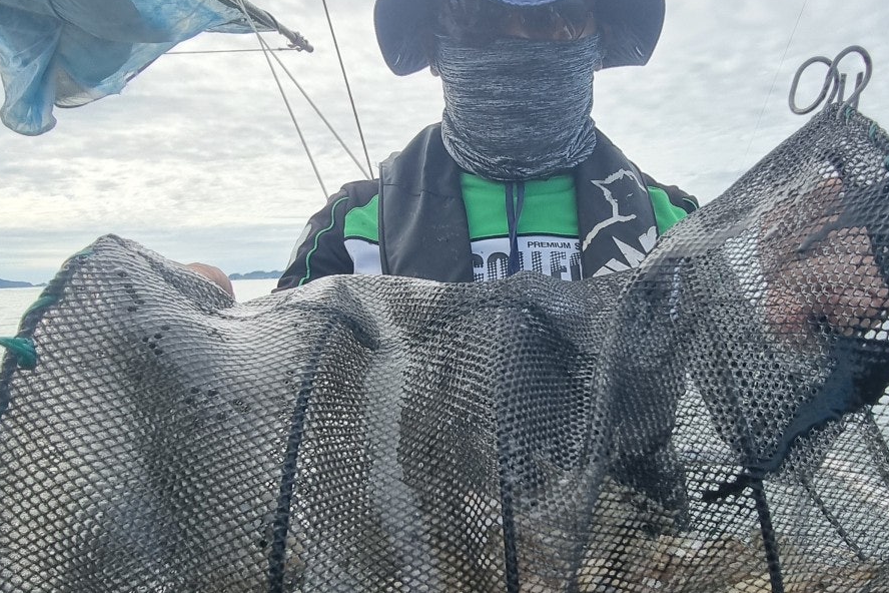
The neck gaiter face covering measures 17 cm across.
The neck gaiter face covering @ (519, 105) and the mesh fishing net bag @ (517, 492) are 61 cm apart.
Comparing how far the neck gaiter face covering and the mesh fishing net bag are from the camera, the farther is the neck gaiter face covering.
